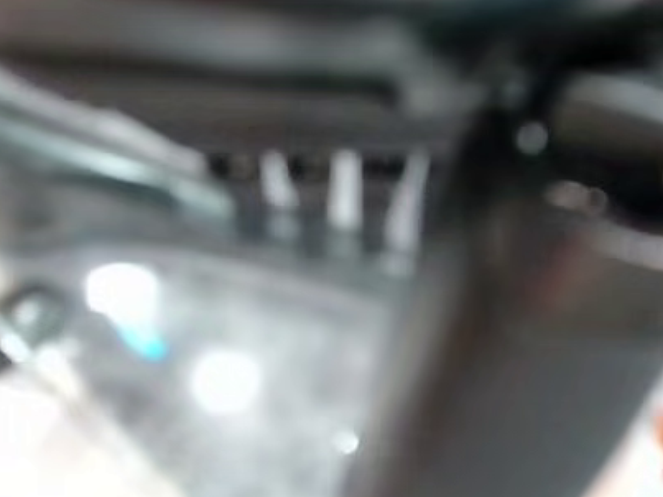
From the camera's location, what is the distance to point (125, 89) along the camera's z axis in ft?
0.20

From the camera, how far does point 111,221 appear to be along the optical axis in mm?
262

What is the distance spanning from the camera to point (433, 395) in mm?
63

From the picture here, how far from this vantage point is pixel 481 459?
0.06 meters

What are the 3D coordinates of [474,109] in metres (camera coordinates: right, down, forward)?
(0.017, -0.016, 0.060)

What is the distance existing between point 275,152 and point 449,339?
0.129 ft

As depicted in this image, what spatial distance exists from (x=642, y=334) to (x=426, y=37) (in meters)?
0.04

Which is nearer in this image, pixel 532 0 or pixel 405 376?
pixel 532 0

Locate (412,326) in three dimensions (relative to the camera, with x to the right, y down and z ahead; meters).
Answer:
(0.011, 0.011, 0.066)

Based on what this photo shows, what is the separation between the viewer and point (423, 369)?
0.208 ft

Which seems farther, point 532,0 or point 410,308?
point 410,308

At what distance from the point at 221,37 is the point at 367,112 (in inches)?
0.76

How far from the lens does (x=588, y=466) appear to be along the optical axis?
0.06 meters

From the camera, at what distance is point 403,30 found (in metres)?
0.05

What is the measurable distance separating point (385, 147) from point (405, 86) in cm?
1.6

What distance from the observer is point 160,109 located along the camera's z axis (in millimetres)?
66

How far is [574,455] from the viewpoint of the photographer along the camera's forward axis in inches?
2.36

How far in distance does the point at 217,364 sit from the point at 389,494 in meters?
0.22

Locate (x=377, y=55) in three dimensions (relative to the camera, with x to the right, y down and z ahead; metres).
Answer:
(0.005, -0.019, 0.052)

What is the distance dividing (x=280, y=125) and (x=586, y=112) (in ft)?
0.12
